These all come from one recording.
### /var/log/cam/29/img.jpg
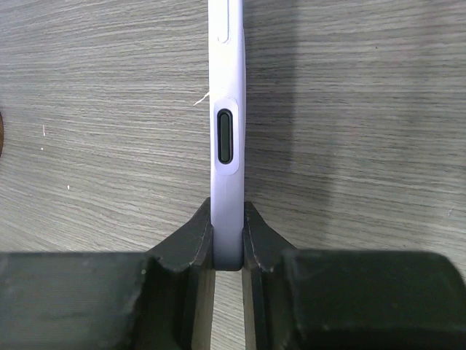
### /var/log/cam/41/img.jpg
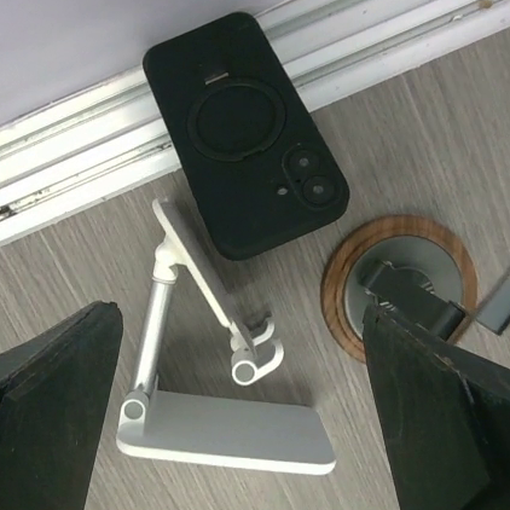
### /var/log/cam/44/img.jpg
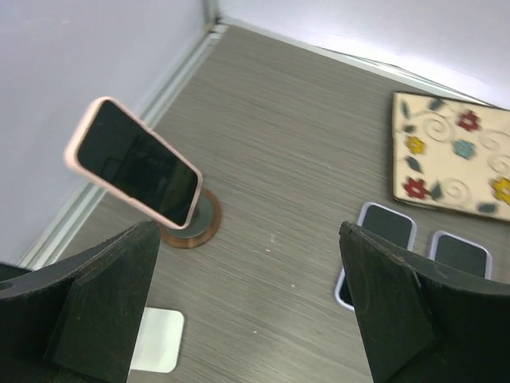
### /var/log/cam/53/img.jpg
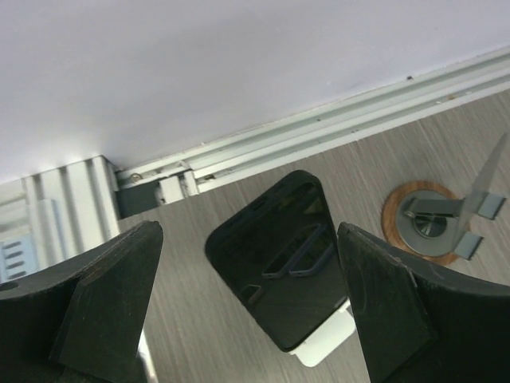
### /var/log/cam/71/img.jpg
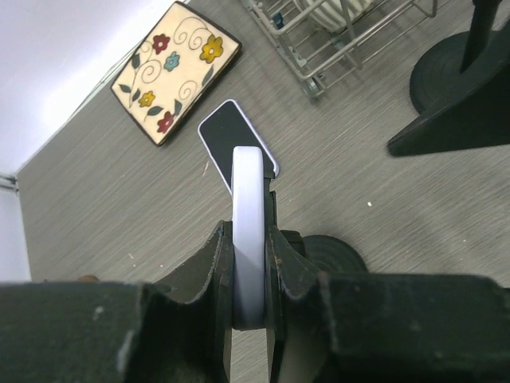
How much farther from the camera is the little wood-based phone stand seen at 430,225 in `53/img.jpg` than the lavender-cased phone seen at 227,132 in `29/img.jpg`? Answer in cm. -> 22.4cm.
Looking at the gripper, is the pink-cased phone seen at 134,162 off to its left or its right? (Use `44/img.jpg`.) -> Left.
